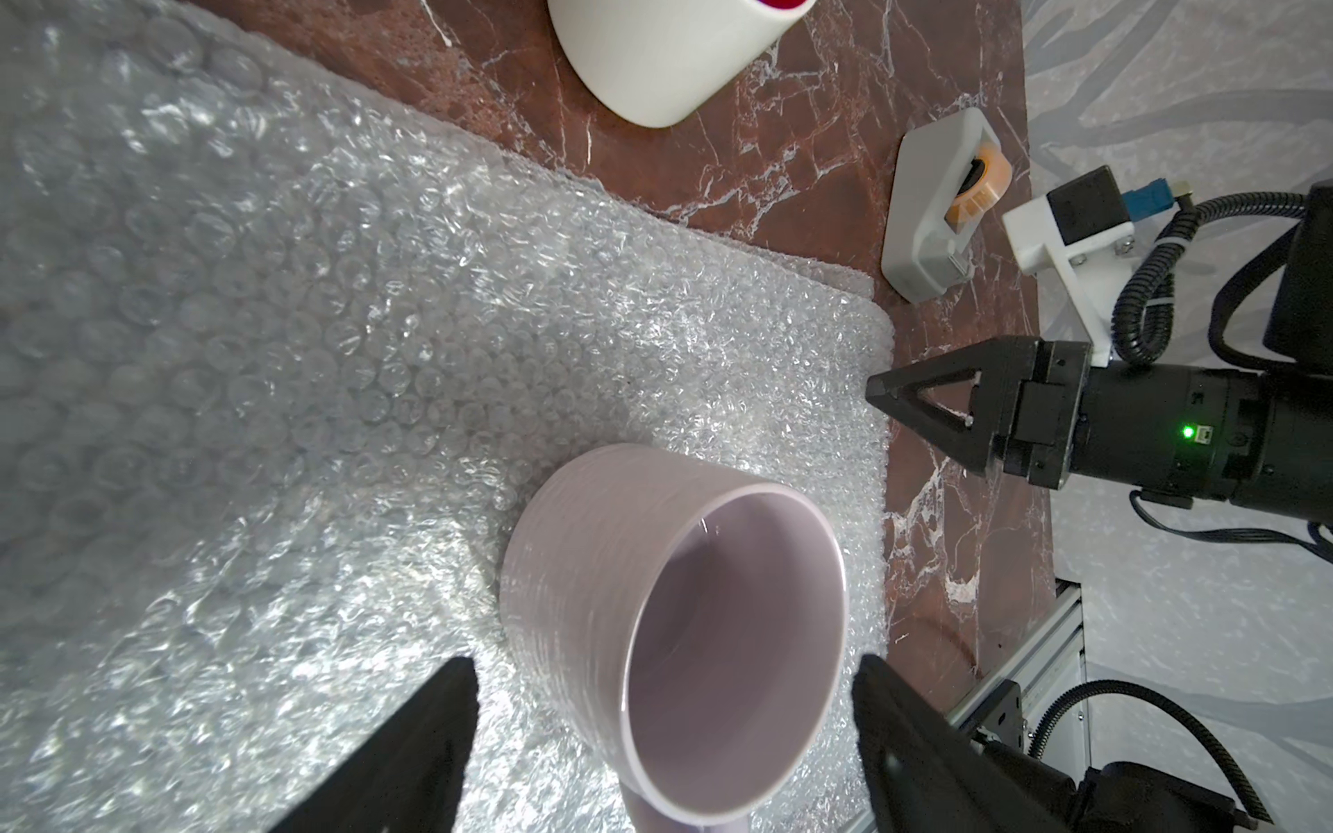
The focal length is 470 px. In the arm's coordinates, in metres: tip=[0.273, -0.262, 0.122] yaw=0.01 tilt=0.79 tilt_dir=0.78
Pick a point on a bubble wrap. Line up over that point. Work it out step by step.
Bubble wrap: pixel (330, 319)
Spot straight below the gripper: (609, 639)
Error right in the picture ≈ -0.057 m
Error up in the picture ≈ 0.083 m
Picture right, in the arm's axes = (cos(yaw), sin(yaw)) = (cos(0.01), sin(0.01)) = (1.000, 0.010)
Picture up, in the arm's axes = (-sin(yaw), cos(yaw)) = (-0.010, 1.000)
Move = error right * picture right + error up * picture up = -0.057 * (1.000, 0.010) + 0.083 * (-0.010, 1.000) = (-0.058, 0.082) m
New position = tip + move = (0.273, -0.262) + (-0.058, 0.082) = (0.215, -0.180) m
Length of the move = sqrt((-0.058)^2 + 0.082^2) = 0.100 m
Lined up before moving (within 0.02 m)? 0.100 >= 0.02, so no
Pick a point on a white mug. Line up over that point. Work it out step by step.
White mug: pixel (655, 53)
Spot straight below the gripper: (609, 639)
Error right in the picture ≈ 0.041 m
Error up in the picture ≈ 0.182 m
Picture right, in the arm's axes = (cos(yaw), sin(yaw)) = (cos(0.01), sin(0.01)) = (1.000, 0.010)
Picture up, in the arm's axes = (-sin(yaw), cos(yaw)) = (-0.010, 1.000)
Move = error right * picture right + error up * picture up = 0.041 * (1.000, 0.010) + 0.182 * (-0.010, 1.000) = (0.039, 0.182) m
New position = tip + move = (0.273, -0.262) + (0.039, 0.182) = (0.312, -0.080) m
Length of the move = sqrt(0.039^2 + 0.182^2) = 0.186 m
Lined up before moving (within 0.02 m)? 0.186 >= 0.02, so no
